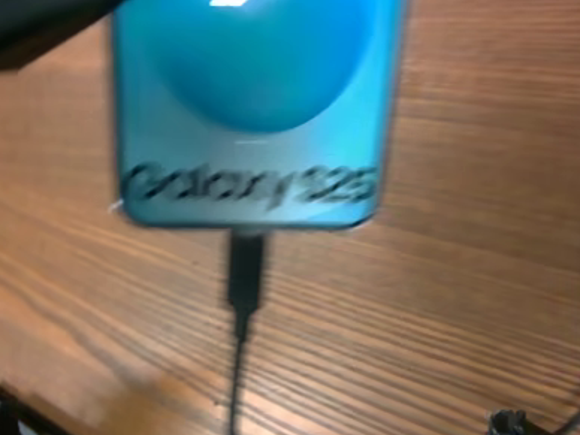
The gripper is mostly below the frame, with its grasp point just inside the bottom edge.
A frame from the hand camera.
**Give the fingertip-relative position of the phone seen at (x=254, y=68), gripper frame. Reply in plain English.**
0.0 centimetres right, 6.4 centimetres up and 5.1 centimetres forward, relative to the hand.

